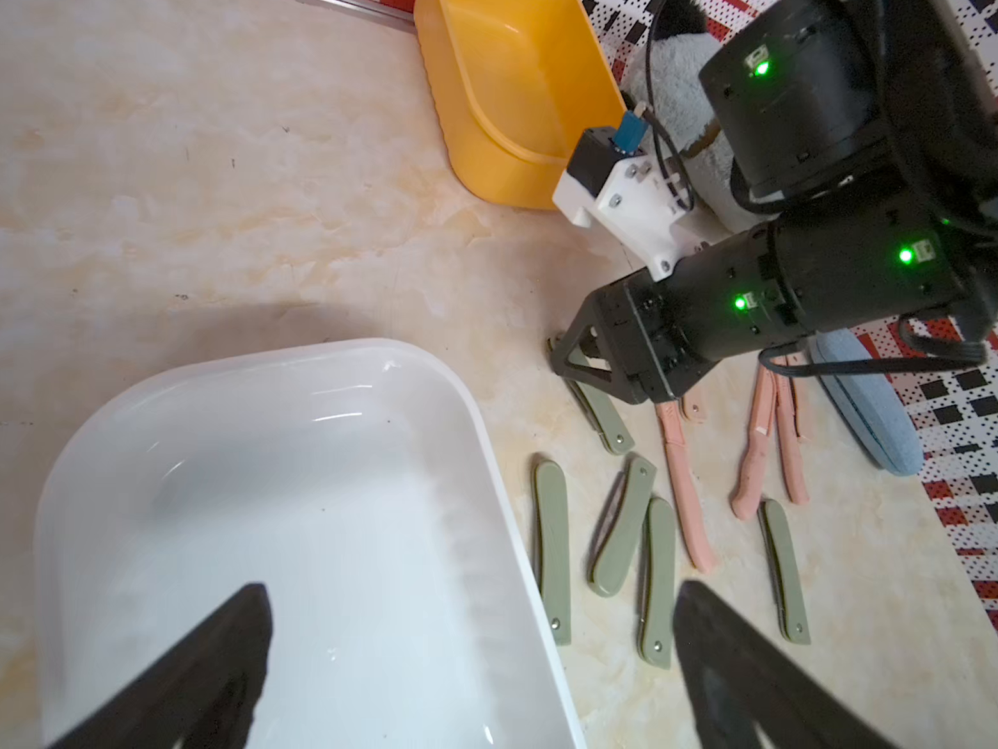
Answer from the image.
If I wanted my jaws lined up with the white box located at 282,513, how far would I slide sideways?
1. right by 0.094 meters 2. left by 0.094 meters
2.
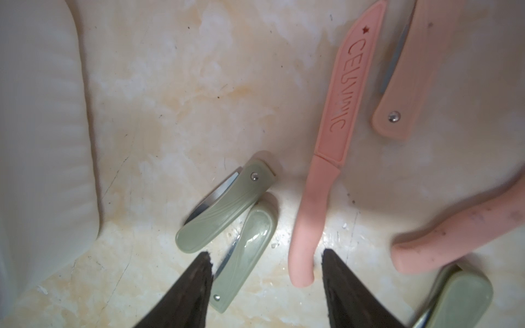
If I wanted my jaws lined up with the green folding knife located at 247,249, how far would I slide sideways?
left by 0.013 meters
